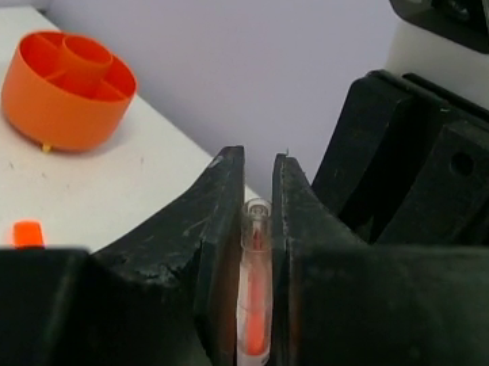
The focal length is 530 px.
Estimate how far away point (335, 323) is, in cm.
3.3
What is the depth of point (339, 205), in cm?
18.3
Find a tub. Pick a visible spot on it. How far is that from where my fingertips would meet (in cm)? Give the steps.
Where the fingertips would meet: at (258, 167), depth: about 14.9 cm
Tub: at (67, 90), depth: about 62.6 cm
Forward = object depth - fingertip depth = 62.6 - 14.9 = 47.7 cm
Right of the fingertips: about -24.6 cm
Down from the fingertips: about -3.8 cm
Straight-line distance = sqrt(forward^2 + right^2 + down^2) = sqrt(47.7^2 + (-24.6)^2 + (-3.8)^2) = 53.8 cm
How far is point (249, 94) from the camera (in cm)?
83.7
